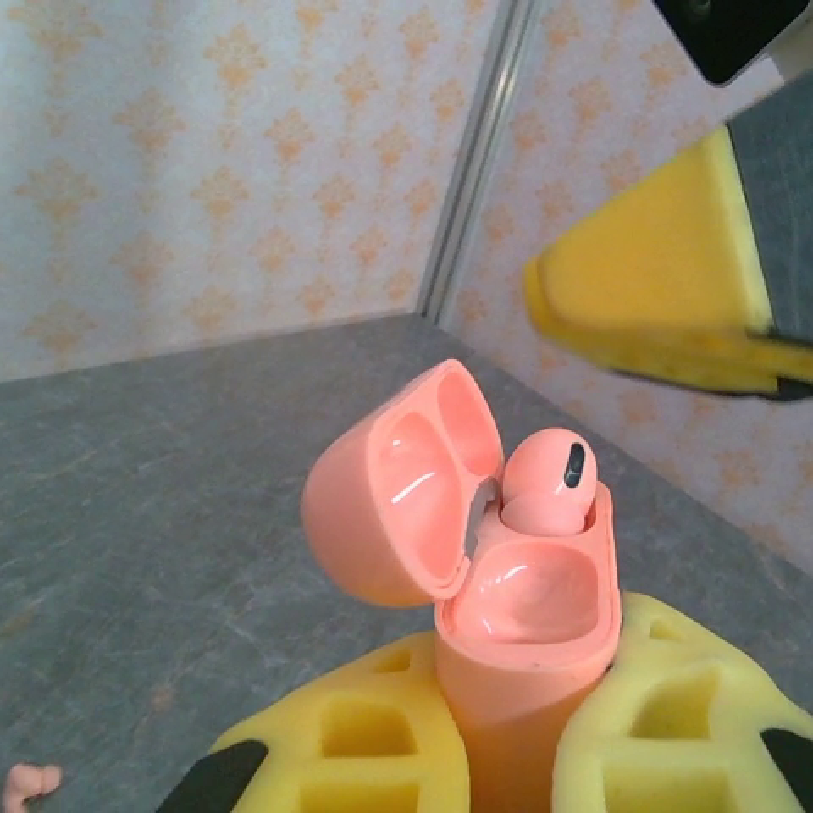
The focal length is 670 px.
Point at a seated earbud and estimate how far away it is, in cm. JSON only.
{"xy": [551, 475], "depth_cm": 10.0}
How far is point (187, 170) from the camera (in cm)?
60.8
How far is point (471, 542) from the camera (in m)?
0.087
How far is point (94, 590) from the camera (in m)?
0.425
